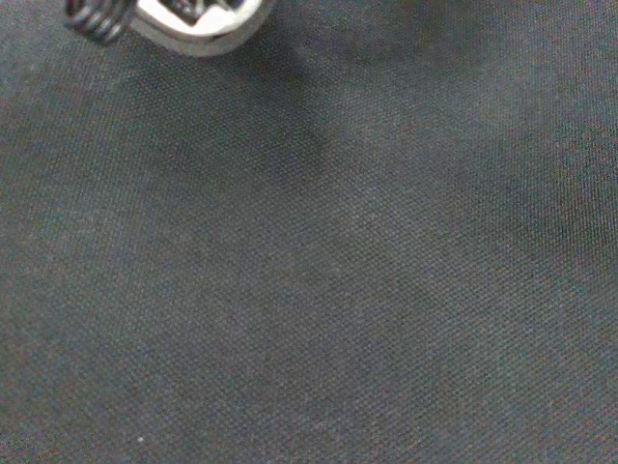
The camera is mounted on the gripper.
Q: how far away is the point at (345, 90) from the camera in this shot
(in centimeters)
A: 12.2
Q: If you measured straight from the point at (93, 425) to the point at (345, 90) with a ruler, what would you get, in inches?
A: 3.1
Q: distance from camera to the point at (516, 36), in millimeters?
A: 134
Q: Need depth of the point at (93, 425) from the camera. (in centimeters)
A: 9.2
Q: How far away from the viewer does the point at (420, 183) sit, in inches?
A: 4.6
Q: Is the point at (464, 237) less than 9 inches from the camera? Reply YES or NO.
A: YES
